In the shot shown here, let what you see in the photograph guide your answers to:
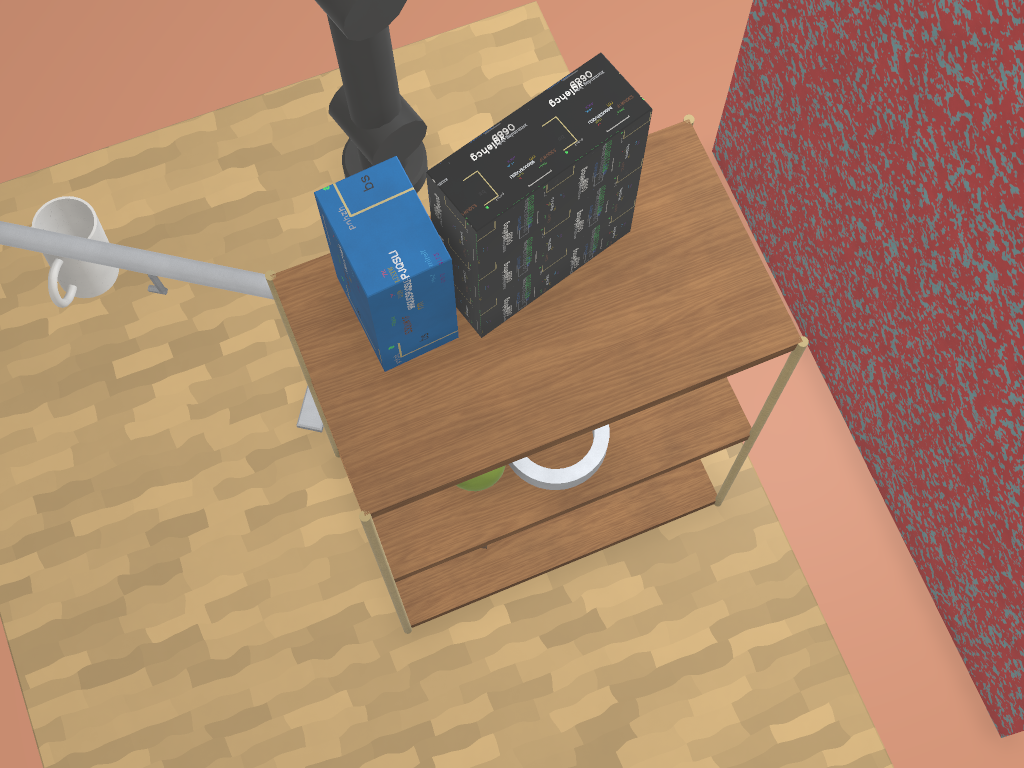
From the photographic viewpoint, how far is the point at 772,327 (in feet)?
4.008

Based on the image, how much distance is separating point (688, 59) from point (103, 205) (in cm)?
123.7

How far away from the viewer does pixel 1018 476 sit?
1.894m

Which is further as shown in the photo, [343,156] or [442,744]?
[343,156]

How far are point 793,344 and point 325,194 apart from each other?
0.405m

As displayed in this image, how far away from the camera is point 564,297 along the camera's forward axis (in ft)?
4.035

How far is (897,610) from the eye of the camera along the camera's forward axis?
2354mm

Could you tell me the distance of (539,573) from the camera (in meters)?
1.674

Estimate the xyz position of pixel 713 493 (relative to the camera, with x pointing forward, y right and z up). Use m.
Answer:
(1.702, 0.232, -0.126)

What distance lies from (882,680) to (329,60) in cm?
143.5

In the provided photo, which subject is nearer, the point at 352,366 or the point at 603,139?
the point at 603,139

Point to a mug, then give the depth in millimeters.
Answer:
(69,269), 1626 millimeters

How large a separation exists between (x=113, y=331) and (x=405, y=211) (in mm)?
812

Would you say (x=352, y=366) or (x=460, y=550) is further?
(x=460, y=550)

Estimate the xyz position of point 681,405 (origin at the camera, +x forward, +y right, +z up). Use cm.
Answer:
(146.8, 16.8, -2.1)

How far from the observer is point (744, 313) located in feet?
4.021

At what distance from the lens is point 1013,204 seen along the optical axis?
1654 millimetres

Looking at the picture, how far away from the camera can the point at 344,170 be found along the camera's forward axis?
5.965ft
